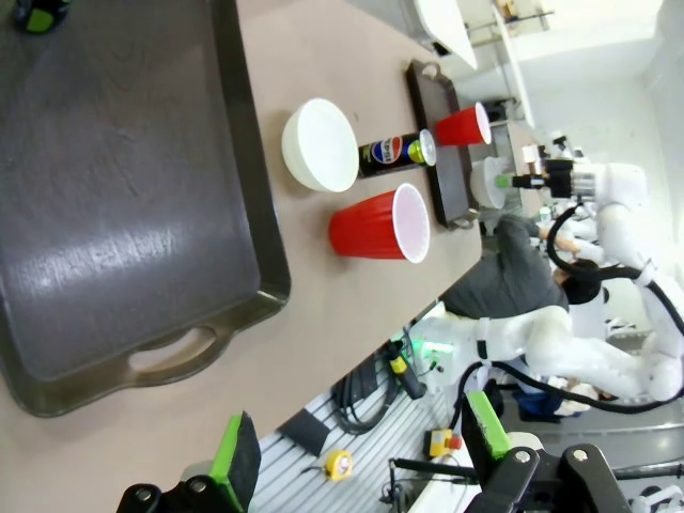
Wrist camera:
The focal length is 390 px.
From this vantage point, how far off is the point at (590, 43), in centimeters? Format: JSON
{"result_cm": 268}
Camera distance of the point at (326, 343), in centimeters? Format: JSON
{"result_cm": 50}
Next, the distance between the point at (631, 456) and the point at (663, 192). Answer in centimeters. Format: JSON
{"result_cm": 282}
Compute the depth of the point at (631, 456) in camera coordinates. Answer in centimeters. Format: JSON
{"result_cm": 254}
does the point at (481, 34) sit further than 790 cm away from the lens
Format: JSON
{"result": false}
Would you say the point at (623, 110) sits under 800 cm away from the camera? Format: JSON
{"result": true}
